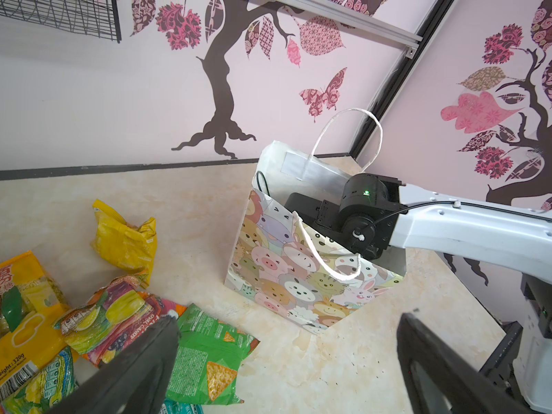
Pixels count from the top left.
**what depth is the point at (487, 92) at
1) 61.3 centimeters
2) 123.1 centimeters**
1)

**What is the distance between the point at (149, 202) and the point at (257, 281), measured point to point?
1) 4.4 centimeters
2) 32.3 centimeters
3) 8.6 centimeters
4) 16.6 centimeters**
2)

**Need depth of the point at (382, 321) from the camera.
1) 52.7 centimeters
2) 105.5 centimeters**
1)

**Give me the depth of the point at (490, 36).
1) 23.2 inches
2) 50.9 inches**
1)

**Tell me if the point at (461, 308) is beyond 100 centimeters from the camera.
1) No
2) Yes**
1)

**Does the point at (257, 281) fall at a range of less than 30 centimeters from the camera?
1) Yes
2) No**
2)

